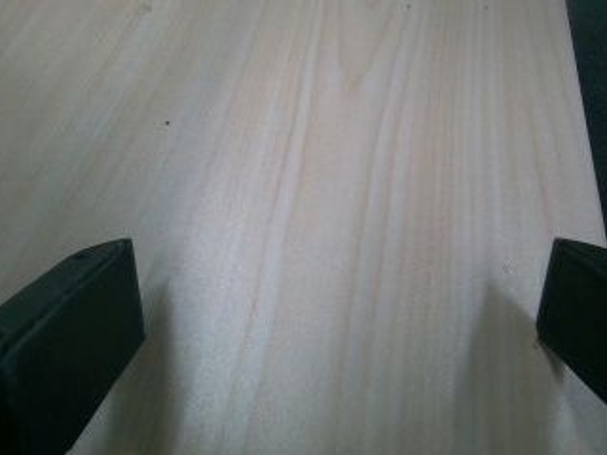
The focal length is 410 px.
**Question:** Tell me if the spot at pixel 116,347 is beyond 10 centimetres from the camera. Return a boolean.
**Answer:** false

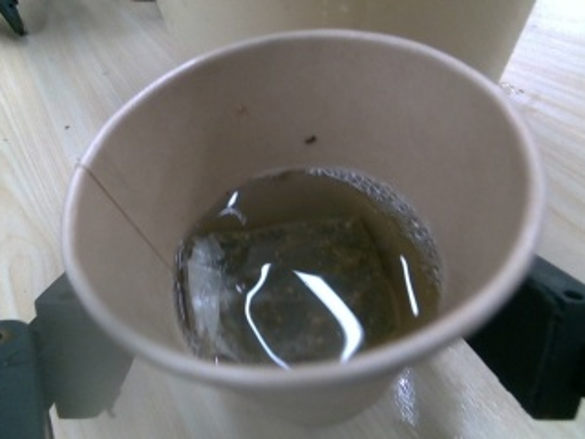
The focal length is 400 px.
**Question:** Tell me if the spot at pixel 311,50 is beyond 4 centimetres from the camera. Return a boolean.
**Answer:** true

